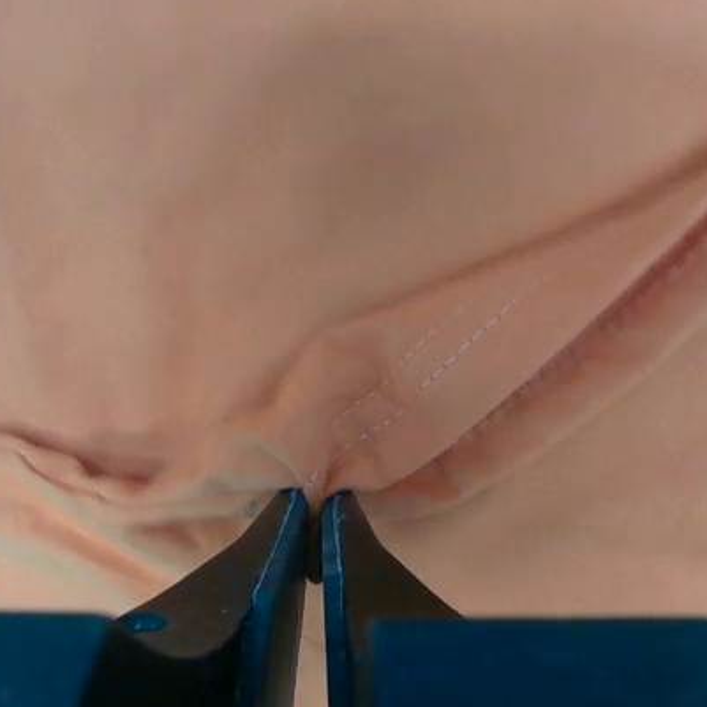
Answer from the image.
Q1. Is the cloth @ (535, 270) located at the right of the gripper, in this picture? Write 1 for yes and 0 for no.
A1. 1

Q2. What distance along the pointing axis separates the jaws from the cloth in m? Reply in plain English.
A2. Moving straight along its axis, the tool tip reaches the level of the cloth after 0.036 m.

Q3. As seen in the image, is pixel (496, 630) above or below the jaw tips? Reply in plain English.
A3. In the image, pixel (496, 630) is below the jaw tips.

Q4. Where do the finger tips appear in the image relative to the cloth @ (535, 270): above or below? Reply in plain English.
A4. In the image, the finger tips are below the cloth @ (535, 270).

